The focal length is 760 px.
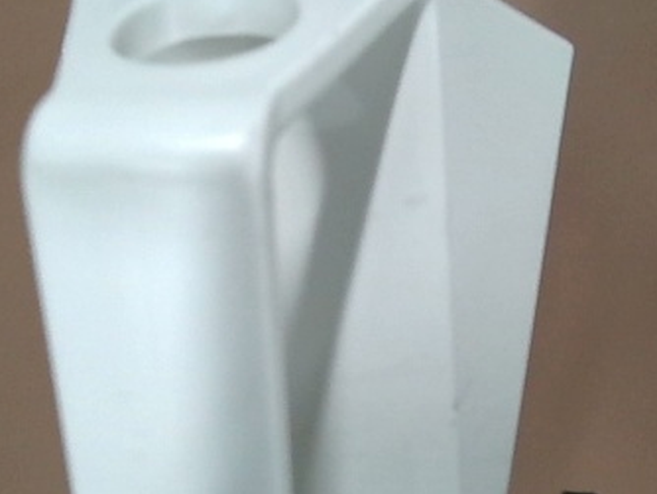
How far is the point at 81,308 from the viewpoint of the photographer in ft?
0.320

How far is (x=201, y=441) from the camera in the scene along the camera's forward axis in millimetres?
102

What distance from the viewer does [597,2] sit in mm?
668

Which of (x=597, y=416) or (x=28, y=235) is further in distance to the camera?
(x=28, y=235)

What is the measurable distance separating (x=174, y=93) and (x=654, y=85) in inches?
25.36

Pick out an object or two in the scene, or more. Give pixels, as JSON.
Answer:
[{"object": "cup", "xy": [296, 365]}]

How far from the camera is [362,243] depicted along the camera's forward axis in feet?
0.432

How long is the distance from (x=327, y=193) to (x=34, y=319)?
582 millimetres

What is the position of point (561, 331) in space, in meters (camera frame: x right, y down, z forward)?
(0.191, 0.069, 0.611)

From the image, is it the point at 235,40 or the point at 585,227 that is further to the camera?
the point at 585,227

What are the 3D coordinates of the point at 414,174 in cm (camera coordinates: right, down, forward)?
(1.5, -1.3, 13.5)

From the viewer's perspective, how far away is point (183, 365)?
0.322 feet

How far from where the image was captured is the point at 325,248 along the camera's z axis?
123 millimetres

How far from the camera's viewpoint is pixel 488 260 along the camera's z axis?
158 millimetres

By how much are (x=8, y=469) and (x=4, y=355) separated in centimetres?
9.0

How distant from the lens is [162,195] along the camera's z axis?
0.298 ft

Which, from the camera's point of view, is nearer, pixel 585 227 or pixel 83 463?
pixel 83 463

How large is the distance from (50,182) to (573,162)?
0.601 metres
